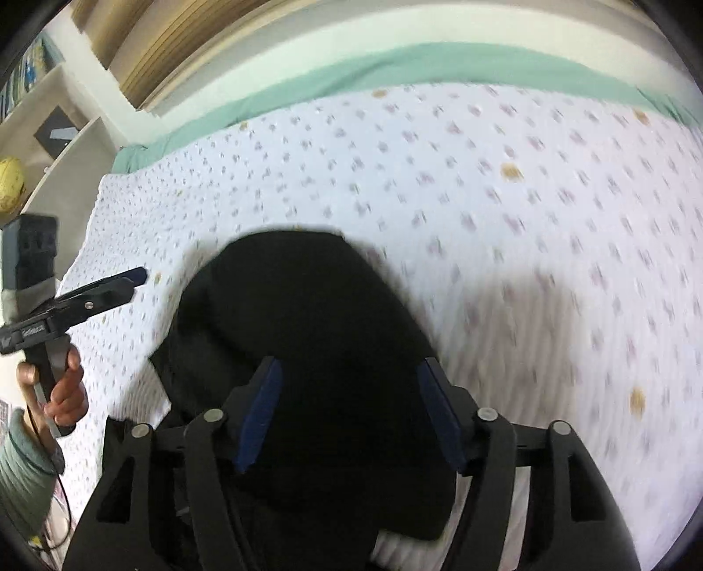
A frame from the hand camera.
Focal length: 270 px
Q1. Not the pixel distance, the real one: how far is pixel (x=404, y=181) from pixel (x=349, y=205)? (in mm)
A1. 62 millimeters.

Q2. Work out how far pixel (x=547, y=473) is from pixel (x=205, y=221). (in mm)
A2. 457 millimeters.

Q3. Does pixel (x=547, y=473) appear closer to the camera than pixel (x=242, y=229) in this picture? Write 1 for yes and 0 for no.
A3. 1

